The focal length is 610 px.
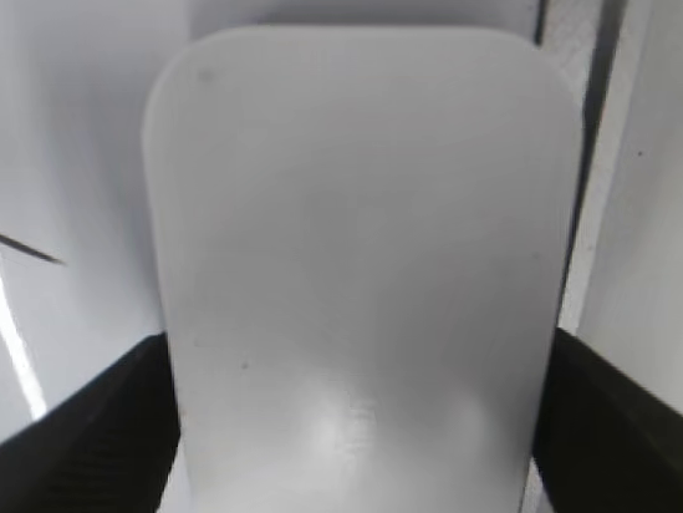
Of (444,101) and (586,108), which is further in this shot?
(586,108)

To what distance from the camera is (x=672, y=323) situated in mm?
146

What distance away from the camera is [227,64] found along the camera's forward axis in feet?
0.277

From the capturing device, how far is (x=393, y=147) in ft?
0.290

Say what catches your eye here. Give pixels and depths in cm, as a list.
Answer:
- eraser (357,255): 9.5 cm

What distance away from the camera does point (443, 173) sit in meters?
0.090

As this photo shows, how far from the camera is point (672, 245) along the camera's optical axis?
0.446 ft

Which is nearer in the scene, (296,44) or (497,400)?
(296,44)

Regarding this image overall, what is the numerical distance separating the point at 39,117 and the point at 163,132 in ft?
0.140

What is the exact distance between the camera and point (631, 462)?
0.080m

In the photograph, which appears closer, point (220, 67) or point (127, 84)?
point (220, 67)

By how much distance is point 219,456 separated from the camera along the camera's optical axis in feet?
0.372

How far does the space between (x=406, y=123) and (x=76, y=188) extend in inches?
2.83

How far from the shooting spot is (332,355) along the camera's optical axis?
10.3 centimetres

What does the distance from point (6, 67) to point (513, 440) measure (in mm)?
113

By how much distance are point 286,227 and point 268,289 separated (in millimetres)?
11

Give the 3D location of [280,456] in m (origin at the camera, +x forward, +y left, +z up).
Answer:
(0.113, 0.011, -0.036)

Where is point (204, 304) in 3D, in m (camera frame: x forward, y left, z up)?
(0.100, 0.022, -0.008)
